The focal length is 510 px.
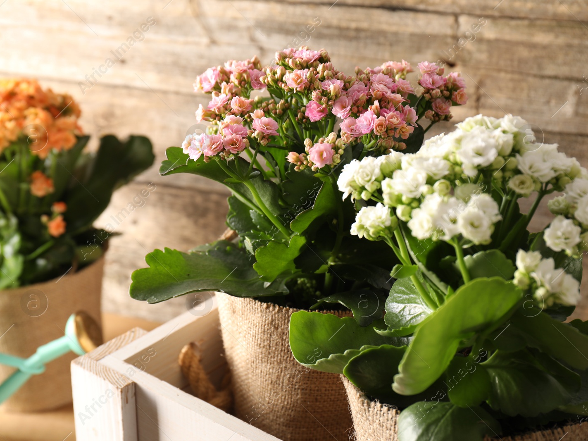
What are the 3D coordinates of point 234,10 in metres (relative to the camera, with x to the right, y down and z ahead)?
(-0.11, -0.38, 0.92)

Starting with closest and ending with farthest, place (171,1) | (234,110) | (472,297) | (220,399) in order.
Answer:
(472,297) → (234,110) → (220,399) → (171,1)

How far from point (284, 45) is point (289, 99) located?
45cm

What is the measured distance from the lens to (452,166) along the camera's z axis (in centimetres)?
34

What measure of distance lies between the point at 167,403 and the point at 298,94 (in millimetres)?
328

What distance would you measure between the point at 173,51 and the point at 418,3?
0.46 metres

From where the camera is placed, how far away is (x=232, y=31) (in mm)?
929

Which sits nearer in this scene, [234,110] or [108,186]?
[234,110]

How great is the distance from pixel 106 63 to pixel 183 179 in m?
0.29

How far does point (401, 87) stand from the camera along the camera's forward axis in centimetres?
50

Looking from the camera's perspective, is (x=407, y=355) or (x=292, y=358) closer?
(x=407, y=355)

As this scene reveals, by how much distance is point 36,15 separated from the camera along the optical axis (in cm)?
107

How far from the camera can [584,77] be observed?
2.47 feet

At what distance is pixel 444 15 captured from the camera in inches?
31.2

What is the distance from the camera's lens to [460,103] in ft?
1.71

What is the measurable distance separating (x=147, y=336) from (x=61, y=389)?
48 centimetres

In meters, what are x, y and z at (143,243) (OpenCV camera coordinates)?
(-0.34, 0.05, 1.14)

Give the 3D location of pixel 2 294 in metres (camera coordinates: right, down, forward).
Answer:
(-0.50, 0.13, 0.88)

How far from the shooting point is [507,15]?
764mm

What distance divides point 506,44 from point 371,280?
0.49m

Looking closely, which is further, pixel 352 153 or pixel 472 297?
pixel 352 153

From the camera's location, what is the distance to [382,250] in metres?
0.52

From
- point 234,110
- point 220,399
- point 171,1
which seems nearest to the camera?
point 234,110
